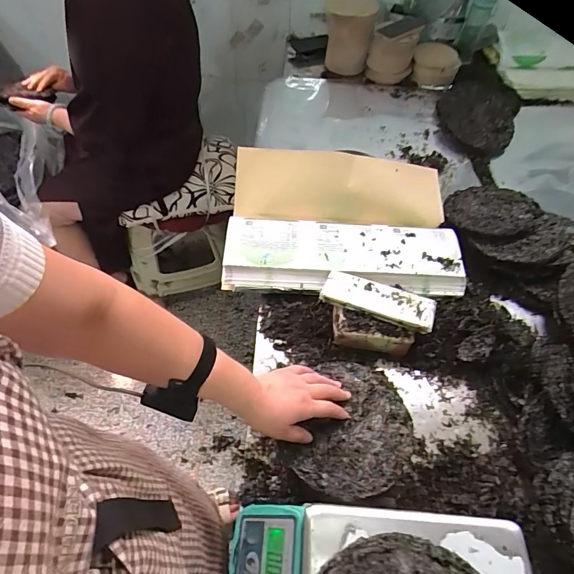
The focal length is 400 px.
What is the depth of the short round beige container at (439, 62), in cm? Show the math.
Edges: (412, 65), (461, 65)
Physical size ≈ 15.6 cm
Apparent size = 461 - 412 = 49 px
Distance from the camera = focal length * physical size / apparent size = 400 * 15.6 / 49 = 127.3 cm
